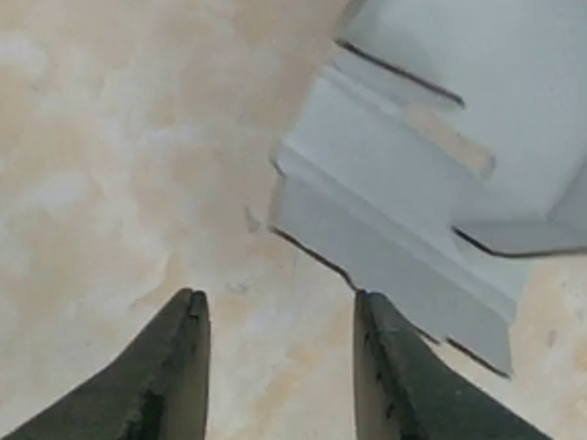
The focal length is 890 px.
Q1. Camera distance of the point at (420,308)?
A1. About 22.7 cm.

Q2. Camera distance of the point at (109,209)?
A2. About 33.4 cm.

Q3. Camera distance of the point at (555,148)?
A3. About 23.7 cm.

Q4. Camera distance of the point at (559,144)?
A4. About 23.7 cm.

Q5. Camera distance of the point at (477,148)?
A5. About 23.2 cm.

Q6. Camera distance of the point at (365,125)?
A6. About 22.2 cm.

